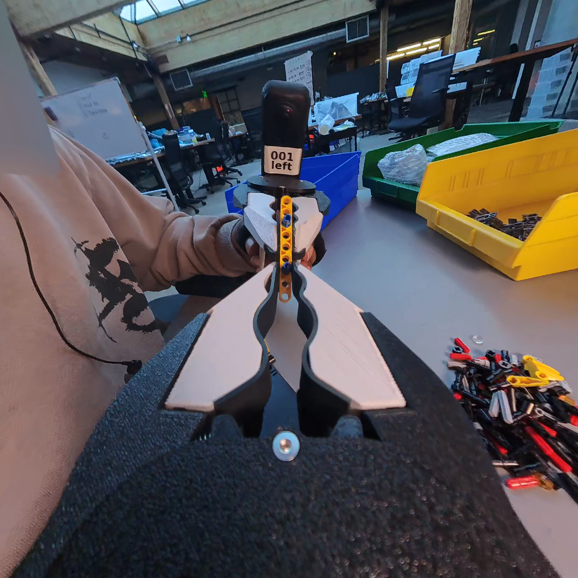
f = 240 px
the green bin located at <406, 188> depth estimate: 46.6 cm
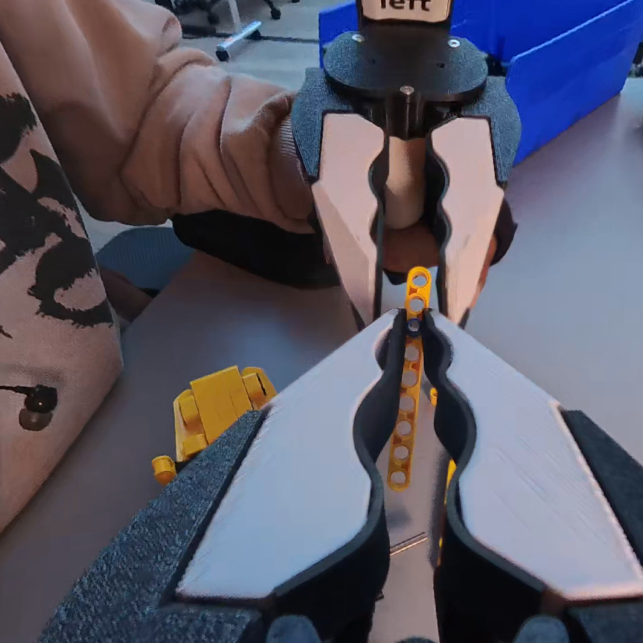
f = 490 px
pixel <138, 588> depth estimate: 6.7 cm
